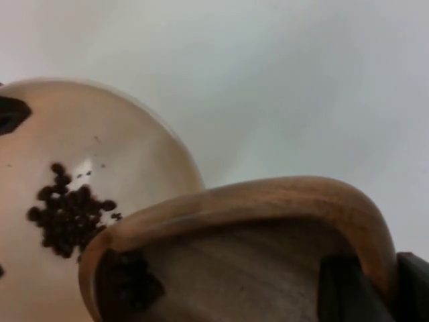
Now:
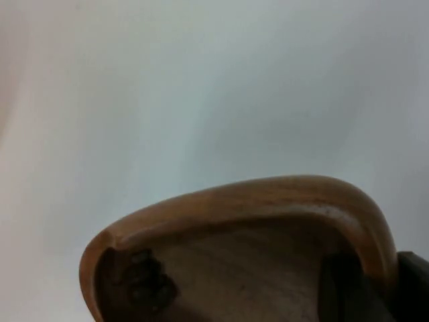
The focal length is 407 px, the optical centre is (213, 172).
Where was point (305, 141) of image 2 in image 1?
[419, 193]
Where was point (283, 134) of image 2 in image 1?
[405, 181]
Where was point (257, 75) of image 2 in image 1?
[403, 129]
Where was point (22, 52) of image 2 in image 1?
[221, 24]
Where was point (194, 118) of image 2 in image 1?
[343, 141]
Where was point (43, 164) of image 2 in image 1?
[207, 125]
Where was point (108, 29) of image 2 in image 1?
[301, 40]
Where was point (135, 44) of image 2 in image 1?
[318, 62]
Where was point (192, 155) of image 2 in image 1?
[330, 169]
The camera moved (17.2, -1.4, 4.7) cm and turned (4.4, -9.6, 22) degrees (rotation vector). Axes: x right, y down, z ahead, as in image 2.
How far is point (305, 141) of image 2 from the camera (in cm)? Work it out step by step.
In image 1: (419, 193)
Lens distortion: small
With the camera's turn undone = (419, 193) rotated by (-4.4, 9.6, -22) degrees = (510, 126)
Disparity in x = 510 - 305 = 205 px
Pixels from centre = 510 - 213 = 297 px
Depth = (focal length * move right - pixels from centre * move ahead) / disparity = (407 * 17.2 - 297 * 4.7) / 205 = (7000.4 - 1395.9) / 205 = 5604.5 / 205 = 27.3 cm
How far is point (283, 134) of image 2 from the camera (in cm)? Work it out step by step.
In image 1: (405, 181)
Lens distortion: small
With the camera's turn undone = (405, 181) rotated by (-4.4, 9.6, -22) degrees = (488, 120)
Disparity in x = 488 - 283 = 205 px
Pixels from centre = 488 - 213 = 275 px
Depth = (focal length * move right - pixels from centre * move ahead) / disparity = (407 * 17.2 - 275 * 4.7) / 205 = (7000.4 - 1292.5) / 205 = 5707.9 / 205 = 27.8 cm
